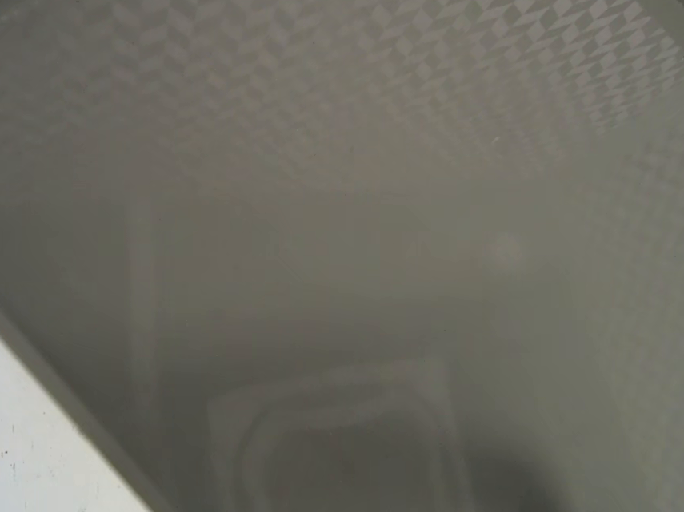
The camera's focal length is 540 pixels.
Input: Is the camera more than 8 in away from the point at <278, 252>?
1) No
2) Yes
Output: 1
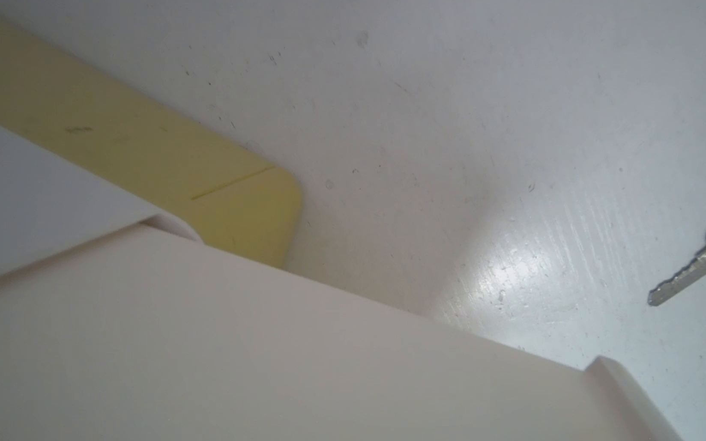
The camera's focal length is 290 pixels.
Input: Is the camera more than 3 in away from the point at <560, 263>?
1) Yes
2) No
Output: 1
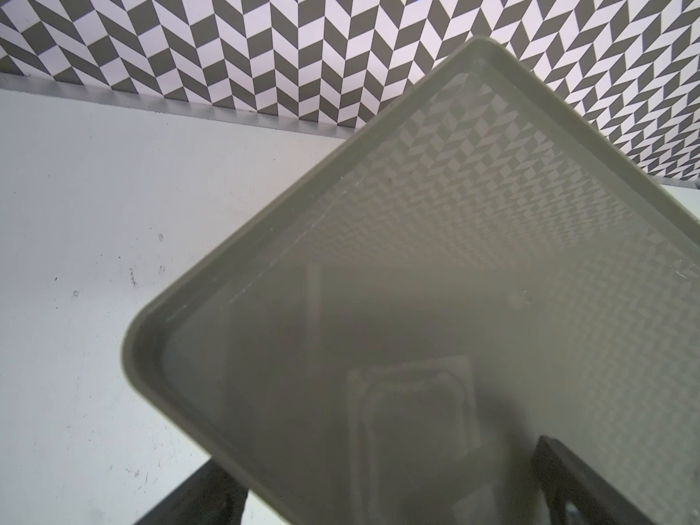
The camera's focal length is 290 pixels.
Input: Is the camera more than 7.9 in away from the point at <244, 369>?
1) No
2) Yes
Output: 1
